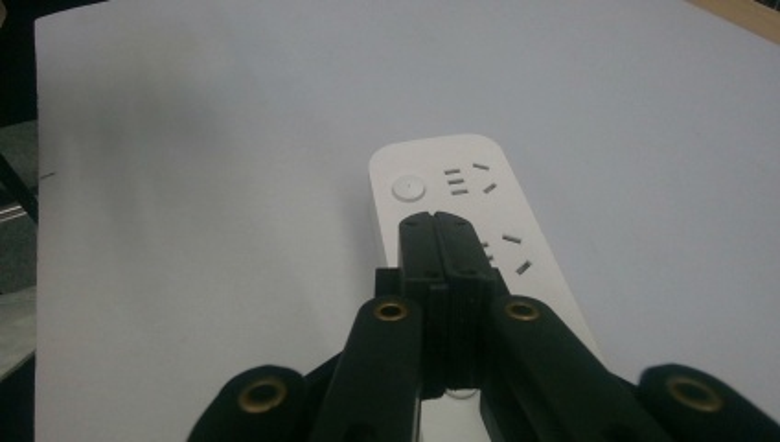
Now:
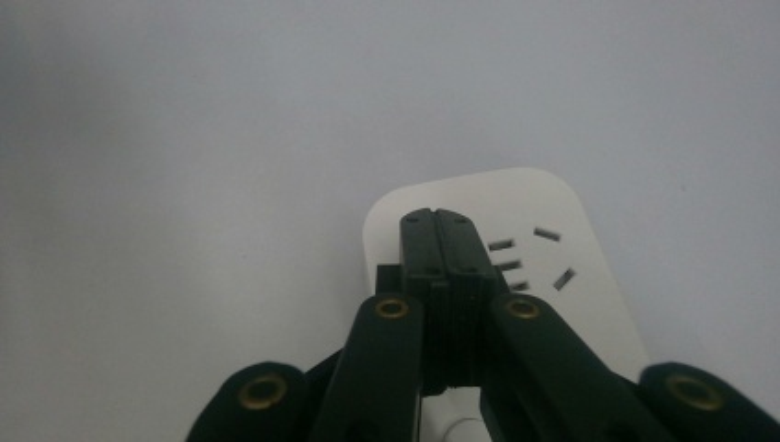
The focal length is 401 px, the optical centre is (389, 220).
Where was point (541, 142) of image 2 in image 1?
[491, 137]
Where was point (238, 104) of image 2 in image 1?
[286, 116]
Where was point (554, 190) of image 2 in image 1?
[486, 145]
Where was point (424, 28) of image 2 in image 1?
[412, 72]
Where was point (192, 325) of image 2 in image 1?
[254, 238]
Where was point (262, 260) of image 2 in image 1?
[301, 203]
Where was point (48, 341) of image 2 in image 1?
[162, 246]
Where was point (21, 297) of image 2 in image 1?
[145, 222]
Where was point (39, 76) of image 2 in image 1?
[157, 102]
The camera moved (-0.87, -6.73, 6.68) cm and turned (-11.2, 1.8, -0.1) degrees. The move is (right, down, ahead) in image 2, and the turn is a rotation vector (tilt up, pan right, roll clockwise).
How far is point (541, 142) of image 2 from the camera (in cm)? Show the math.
Match in image 1: (491, 137)
Lens distortion: small
With the camera's turn undone = (491, 137) rotated by (11.2, -1.8, 0.1) degrees = (484, 52)
Disparity in y = 52 - 142 = -90 px
Pixels from centre = 52 - 220 = -168 px
Depth = (focal length × move down - pixels from centre × move ahead) / disparity = (401 × (-6.73) - (-168) × 6.68) / (-90) = (-2698.73 - (-1122.24)) / (-90) = -1576.49 / (-90) = 17.5 cm
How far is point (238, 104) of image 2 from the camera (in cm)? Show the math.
Match in image 1: (286, 116)
Lens distortion: small
With the camera's turn undone = (286, 116) rotated by (11.2, -1.8, 0.1) degrees = (264, 25)
Disparity in y = 25 - 104 = -79 px
Pixels from centre = 25 - 220 = -195 px
Depth = (focal length × move down - pixels from centre × move ahead) / disparity = (401 × (-6.73) - (-195) × 6.68) / (-79) = (-2698.73 - (-1302.6)) / (-79) = -1396.13 / (-79) = 17.7 cm
